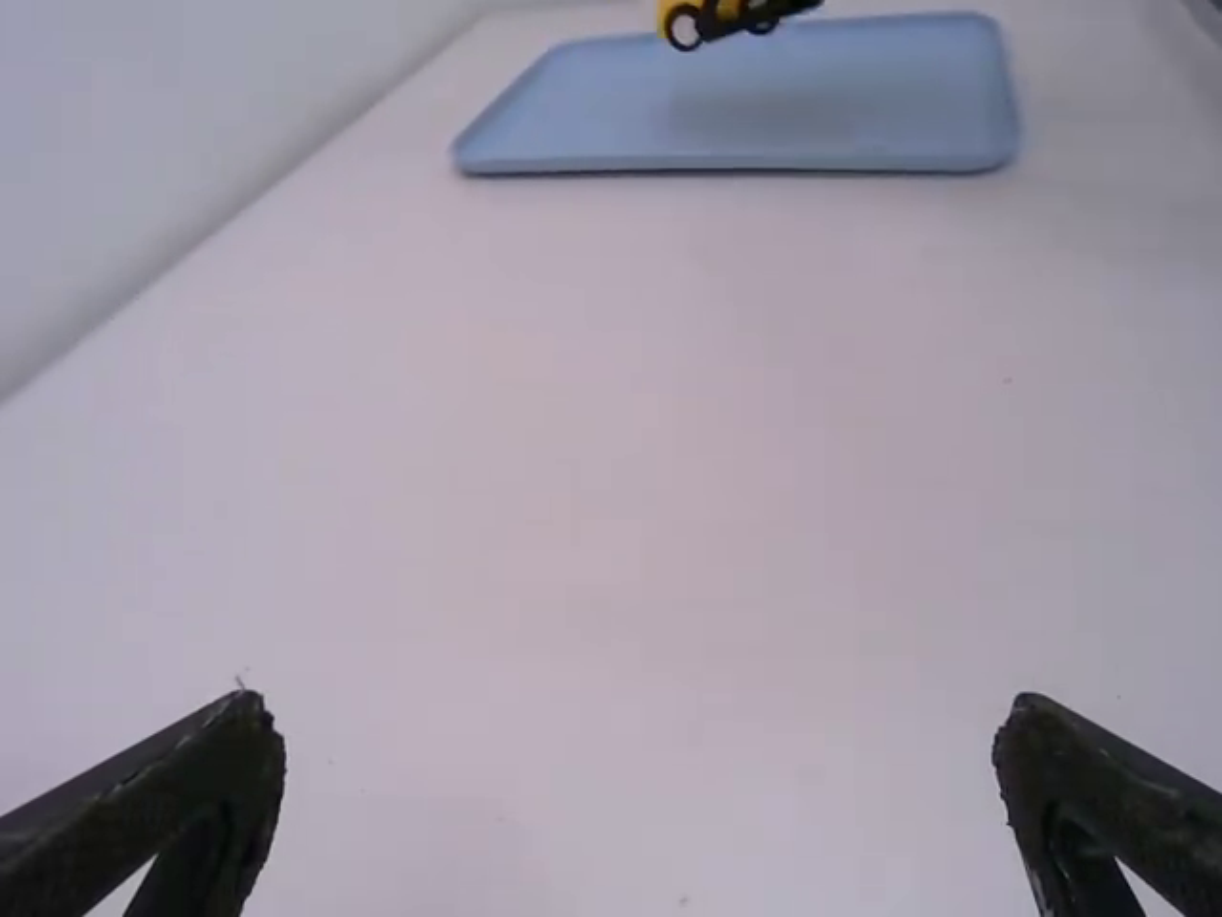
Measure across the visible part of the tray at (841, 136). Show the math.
True size ≈ 38.7 cm
Edges: (506, 89), (1010, 85)
Apparent size = √((1010 − 506)² + (89 − 85)²) = 504 px
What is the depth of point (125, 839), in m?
0.068
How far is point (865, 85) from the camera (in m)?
0.546
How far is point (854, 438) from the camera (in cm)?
29.5
